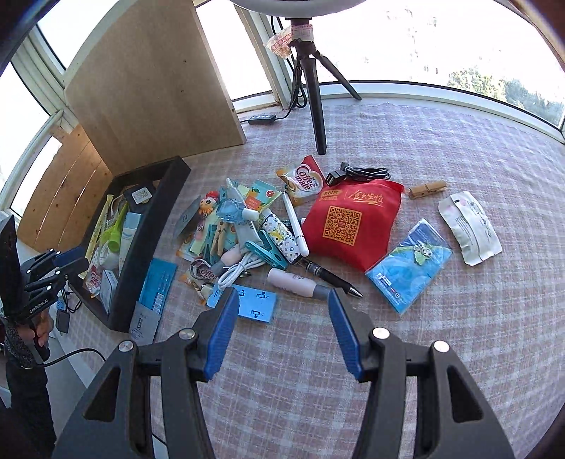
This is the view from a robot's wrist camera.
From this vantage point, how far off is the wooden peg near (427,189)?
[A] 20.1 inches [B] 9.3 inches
[B]
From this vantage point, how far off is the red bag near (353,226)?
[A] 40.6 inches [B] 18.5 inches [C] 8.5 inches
[C]
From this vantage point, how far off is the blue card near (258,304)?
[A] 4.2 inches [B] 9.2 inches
[B]
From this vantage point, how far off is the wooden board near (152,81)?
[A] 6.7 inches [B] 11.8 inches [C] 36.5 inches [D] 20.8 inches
[B]
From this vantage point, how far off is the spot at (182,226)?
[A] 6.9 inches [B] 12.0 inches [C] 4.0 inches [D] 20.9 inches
[B]
